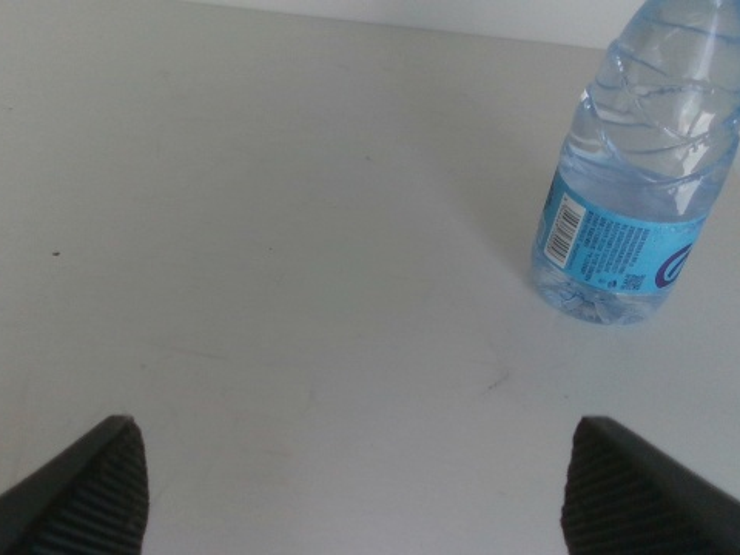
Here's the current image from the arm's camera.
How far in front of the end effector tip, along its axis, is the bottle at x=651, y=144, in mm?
In the gripper's forward direction, the gap from the tips to the bottle at x=651, y=144 measures 164 mm.
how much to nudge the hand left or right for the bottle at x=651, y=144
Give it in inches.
Measured left/right from the fingertips, the bottle at x=651, y=144 sits 4.6 in to the right.
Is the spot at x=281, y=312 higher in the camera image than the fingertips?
Yes.
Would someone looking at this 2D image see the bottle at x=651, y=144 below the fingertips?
No.
